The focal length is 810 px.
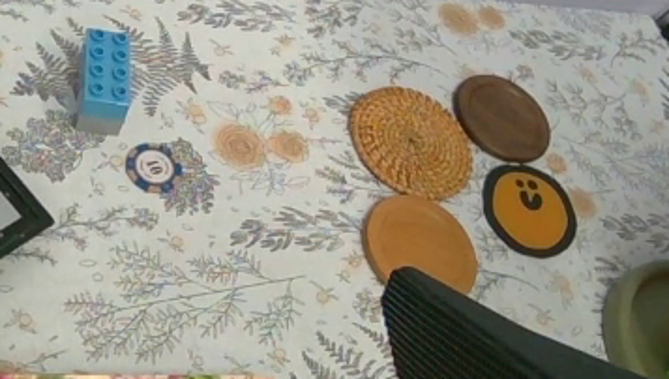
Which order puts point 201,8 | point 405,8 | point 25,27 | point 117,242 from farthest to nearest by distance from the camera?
point 405,8
point 201,8
point 25,27
point 117,242

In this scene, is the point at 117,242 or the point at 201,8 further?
the point at 201,8

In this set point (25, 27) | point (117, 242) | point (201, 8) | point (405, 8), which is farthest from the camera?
point (405, 8)

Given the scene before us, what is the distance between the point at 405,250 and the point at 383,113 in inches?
4.93

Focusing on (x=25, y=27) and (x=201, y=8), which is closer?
(x=25, y=27)

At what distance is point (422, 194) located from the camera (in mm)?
650

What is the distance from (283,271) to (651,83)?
0.477 meters

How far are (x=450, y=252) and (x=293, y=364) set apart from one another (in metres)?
0.164

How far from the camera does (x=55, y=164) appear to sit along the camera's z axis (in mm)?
524

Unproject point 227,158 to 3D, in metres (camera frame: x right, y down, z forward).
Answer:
(-0.080, -0.023, 0.591)

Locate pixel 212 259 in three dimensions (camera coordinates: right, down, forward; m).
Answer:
(-0.083, 0.047, 0.540)

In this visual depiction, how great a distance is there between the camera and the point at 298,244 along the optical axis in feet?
1.900

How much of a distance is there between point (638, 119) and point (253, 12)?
1.244 ft

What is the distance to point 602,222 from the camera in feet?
2.378

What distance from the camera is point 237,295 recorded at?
536 millimetres

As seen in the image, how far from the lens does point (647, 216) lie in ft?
2.468

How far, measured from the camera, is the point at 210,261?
540 mm

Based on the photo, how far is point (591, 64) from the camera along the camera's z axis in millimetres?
837

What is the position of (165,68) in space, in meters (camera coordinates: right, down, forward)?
(-0.130, -0.093, 0.610)

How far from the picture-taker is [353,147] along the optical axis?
649 mm

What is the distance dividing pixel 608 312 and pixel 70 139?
425 millimetres

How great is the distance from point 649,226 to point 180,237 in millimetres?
417
